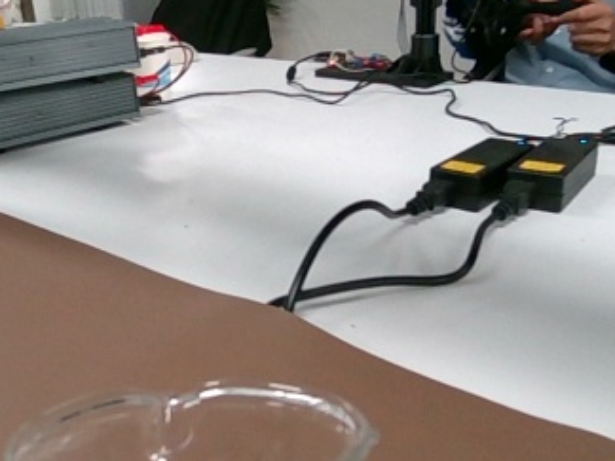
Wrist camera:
**Question:** Let me check the distance from point [63, 300] to point [475, 380]. [millimeters] Answer in JSON.
**Answer:** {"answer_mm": 250}

**Question:** Check: point [63, 300] nearer than 220 mm to camera? Answer in JSON.
**Answer:** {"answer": false}

**Question:** Does the camera see point [78, 308] at a greater distance than point [336, 427]? Answer in JSON.
**Answer:** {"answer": true}

